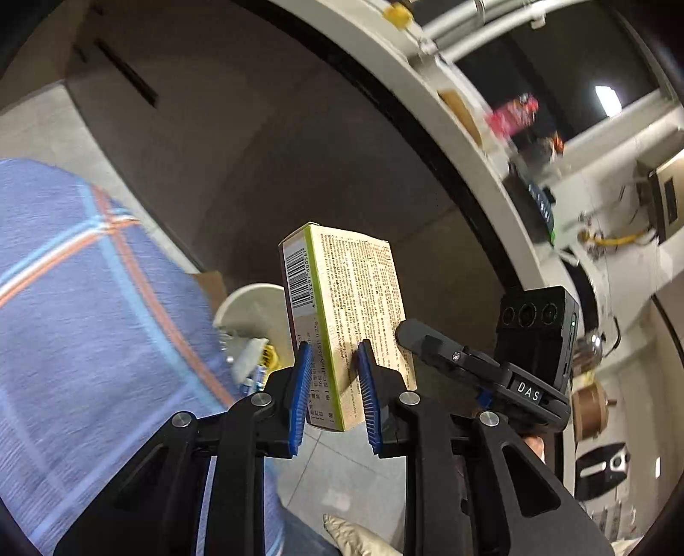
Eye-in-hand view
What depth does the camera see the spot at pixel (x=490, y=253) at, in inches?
Around 16.5 inches.

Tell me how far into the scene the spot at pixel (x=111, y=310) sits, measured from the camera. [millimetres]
It's 146 millimetres away.

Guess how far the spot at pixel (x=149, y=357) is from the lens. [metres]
Roughly 0.156 metres.

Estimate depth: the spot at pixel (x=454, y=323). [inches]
Looks like 21.5 inches.

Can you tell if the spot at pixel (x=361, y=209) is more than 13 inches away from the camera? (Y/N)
Y

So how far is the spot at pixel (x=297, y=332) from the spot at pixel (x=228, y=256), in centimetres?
Looks like 61.7 centimetres.

